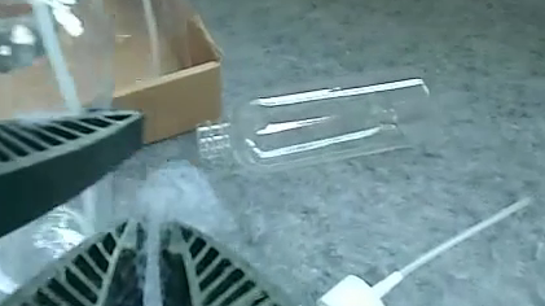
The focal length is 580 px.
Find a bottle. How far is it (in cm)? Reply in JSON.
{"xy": [354, 117], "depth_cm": 31.7}
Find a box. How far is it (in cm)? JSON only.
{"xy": [179, 101], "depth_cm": 29.8}
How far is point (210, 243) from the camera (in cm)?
11.6
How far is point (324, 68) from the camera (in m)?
0.351
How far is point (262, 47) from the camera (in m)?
0.371
